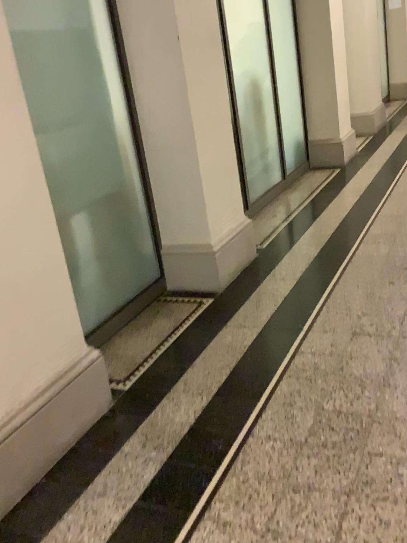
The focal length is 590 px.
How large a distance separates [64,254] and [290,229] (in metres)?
2.01

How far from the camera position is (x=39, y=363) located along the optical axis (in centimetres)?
217

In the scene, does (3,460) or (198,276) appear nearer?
(3,460)

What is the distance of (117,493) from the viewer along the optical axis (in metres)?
1.98

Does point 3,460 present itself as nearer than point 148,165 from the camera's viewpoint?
Yes

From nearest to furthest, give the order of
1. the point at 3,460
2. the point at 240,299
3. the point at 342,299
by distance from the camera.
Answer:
the point at 3,460
the point at 342,299
the point at 240,299

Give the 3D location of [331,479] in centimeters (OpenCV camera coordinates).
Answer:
(40, 65, 188)

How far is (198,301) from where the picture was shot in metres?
3.41

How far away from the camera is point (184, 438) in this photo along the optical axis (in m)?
2.19

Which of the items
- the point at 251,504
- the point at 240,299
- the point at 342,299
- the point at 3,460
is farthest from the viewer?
the point at 240,299

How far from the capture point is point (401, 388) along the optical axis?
2278mm

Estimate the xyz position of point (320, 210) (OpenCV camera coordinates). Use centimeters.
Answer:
(92, -48, 462)

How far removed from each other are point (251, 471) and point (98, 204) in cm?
164

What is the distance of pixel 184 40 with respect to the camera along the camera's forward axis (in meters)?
3.06

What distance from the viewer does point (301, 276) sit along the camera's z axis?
11.4ft

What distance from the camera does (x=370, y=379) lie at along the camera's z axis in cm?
237

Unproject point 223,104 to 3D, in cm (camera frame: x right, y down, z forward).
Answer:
(12, -102, 355)

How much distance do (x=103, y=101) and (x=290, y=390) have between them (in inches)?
70.2

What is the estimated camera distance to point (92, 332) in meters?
3.01

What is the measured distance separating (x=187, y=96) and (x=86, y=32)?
1.97ft

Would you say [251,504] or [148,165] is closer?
[251,504]

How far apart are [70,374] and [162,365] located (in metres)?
0.55

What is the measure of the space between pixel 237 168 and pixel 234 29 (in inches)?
49.5
